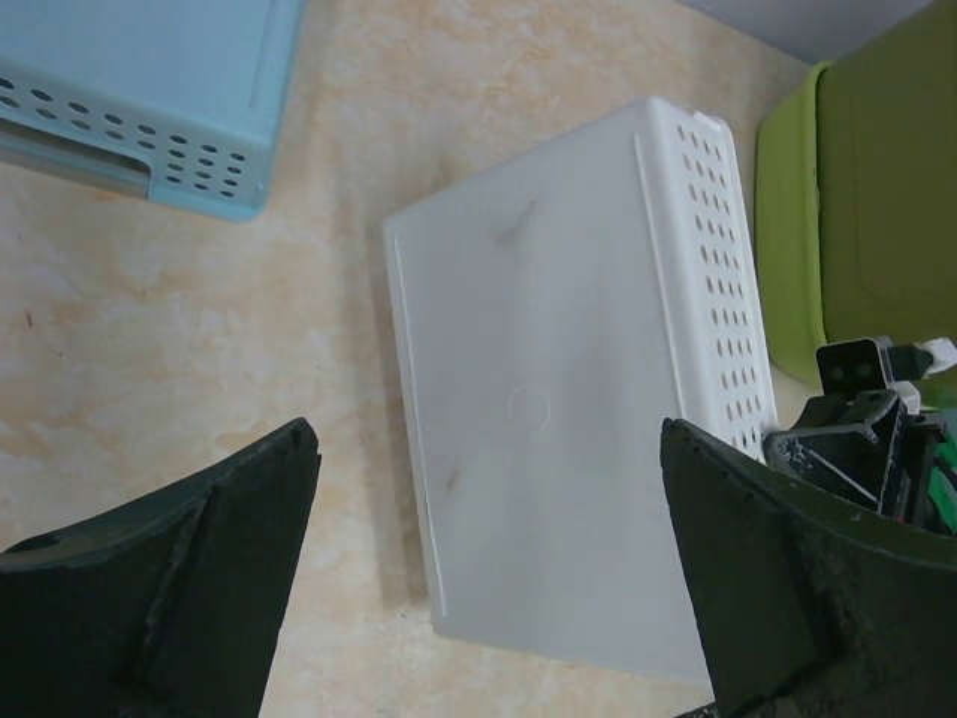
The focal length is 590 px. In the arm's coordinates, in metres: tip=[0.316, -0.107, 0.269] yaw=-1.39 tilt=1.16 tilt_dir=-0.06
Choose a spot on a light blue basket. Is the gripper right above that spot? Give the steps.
Light blue basket: at (147, 97)
Going straight down, the gripper lands at: (299, 468)
Error right in the image: about -0.102 m
Error up in the image: about 0.169 m
Image right, in the arm's axes = (cos(yaw), sin(yaw)) = (cos(-1.39), sin(-1.39)) = (0.180, -0.984)
Image up, in the arm's axes = (-sin(yaw), cos(yaw)) = (0.984, 0.180)
Move = error right * image right + error up * image up = -0.102 * (0.180, -0.984) + 0.169 * (0.984, 0.180) = (0.148, 0.131) m
New position = tip + move = (0.316, -0.107) + (0.148, 0.131) = (0.464, 0.024) m
Length of the move = sqrt(0.148^2 + 0.131^2) = 0.198 m
Lined up (within 0.02 m)? 0.198 >= 0.02, so no
